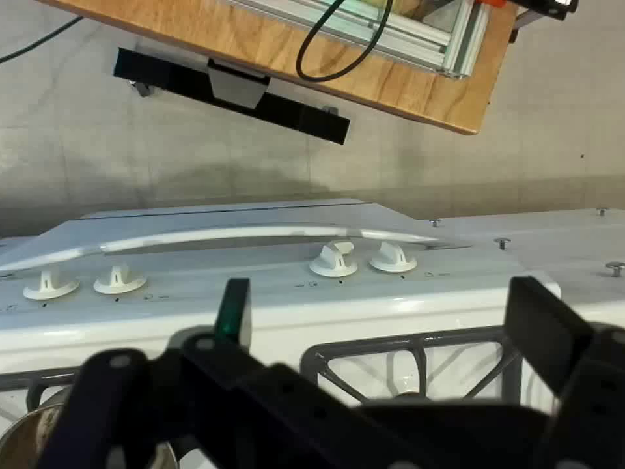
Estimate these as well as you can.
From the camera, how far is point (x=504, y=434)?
8.9 cm
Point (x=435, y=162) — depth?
144.0 cm
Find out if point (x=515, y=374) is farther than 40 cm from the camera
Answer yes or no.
yes
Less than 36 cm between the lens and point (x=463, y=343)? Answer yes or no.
no
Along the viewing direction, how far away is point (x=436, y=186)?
145.2 cm
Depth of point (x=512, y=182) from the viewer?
148.5 cm
